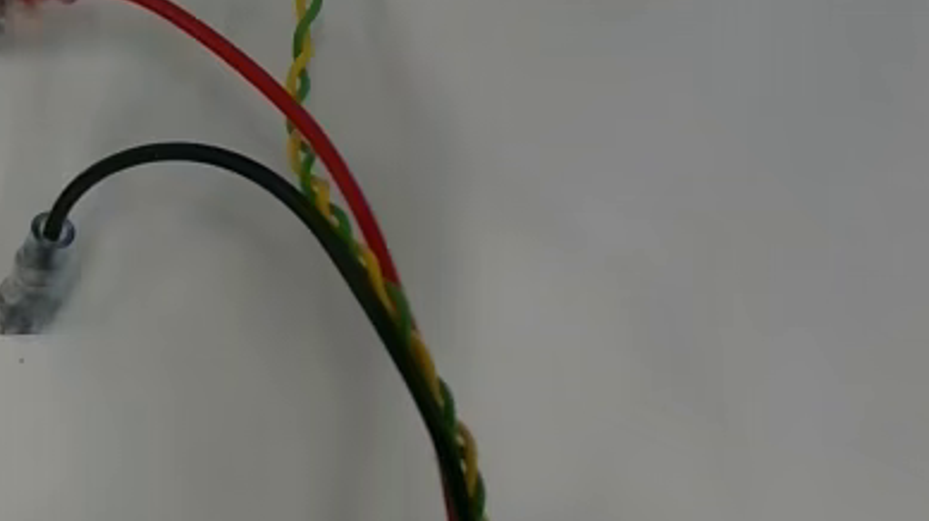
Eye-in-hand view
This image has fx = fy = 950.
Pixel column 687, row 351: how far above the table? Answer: 0 mm
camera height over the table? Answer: 116 mm
